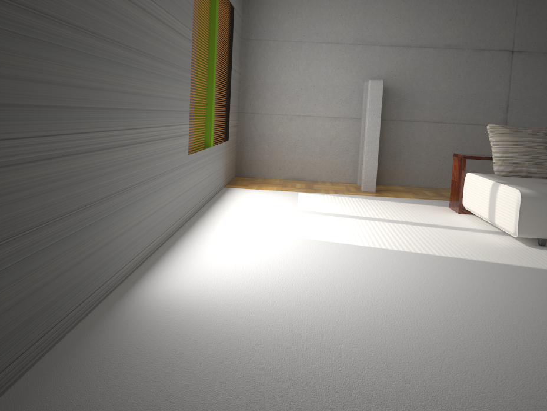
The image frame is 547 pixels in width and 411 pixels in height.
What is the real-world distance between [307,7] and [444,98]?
8.92ft

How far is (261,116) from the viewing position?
8.70 m

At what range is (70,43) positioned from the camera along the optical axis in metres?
2.31

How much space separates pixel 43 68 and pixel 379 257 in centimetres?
295

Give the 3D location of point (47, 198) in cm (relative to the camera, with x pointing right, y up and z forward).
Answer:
(-97, 3, 223)

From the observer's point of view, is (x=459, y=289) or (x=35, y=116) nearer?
(x=35, y=116)

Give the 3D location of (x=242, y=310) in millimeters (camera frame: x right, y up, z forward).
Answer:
(-176, -586, 2969)

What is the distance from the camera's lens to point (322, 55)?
847 centimetres

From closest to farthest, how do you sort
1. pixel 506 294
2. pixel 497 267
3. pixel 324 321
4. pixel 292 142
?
pixel 324 321, pixel 506 294, pixel 497 267, pixel 292 142

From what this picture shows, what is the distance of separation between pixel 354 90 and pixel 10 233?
7267 millimetres

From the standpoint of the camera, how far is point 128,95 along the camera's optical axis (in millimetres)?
3144

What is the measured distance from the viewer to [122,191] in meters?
3.18

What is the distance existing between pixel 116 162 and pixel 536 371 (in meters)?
2.42

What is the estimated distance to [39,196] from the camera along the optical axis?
7.07 ft

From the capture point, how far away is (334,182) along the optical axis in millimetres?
8806

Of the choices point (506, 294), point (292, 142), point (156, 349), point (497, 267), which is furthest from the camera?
point (292, 142)

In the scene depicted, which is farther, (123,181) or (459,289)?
(459,289)

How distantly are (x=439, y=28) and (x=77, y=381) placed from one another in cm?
794

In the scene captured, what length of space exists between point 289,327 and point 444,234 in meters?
2.95

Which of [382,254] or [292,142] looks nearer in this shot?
[382,254]

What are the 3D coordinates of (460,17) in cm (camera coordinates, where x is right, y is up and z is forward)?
(305, 305, 825)

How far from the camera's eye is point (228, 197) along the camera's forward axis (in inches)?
264

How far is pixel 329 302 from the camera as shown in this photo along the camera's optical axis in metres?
3.17
